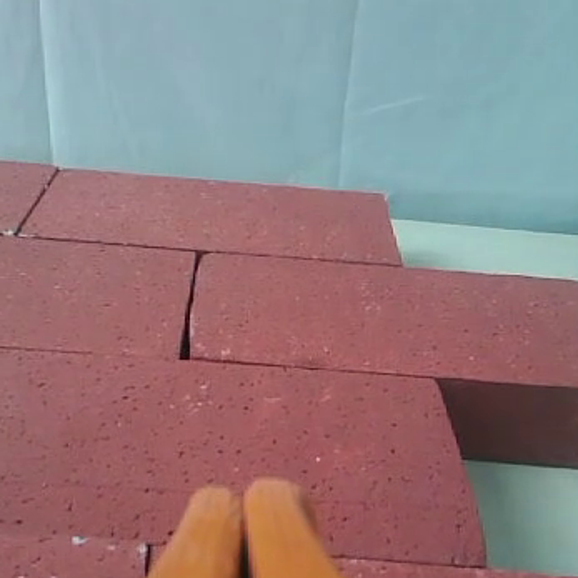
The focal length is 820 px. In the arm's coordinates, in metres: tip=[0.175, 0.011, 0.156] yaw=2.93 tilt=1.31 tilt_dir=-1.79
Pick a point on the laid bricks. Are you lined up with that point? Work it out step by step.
Laid bricks: pixel (170, 447)
Going straight down, the gripper lands: below the image
Offset right in the image ≈ -0.023 m
Offset up in the image ≈ 0.170 m
Image right, in the arm's axes = (cos(yaw), sin(yaw)) = (cos(2.93), sin(2.93)) = (-0.978, 0.210)
Image up, in the arm's axes = (-sin(yaw), cos(yaw)) = (-0.210, -0.978)
Move = offset right × image right + offset up × image up = -0.023 × (-0.978, 0.210) + 0.170 × (-0.210, -0.978) = (-0.013, -0.171) m
Goal = tip + move = (0.175, 0.011) + (-0.013, -0.171) = (0.162, -0.160) m
Length of the move = √((-0.013)² + (-0.171)²) = 0.171 m
Lined up (within 0.02 m)? 0.171 ≥ 0.02, so no
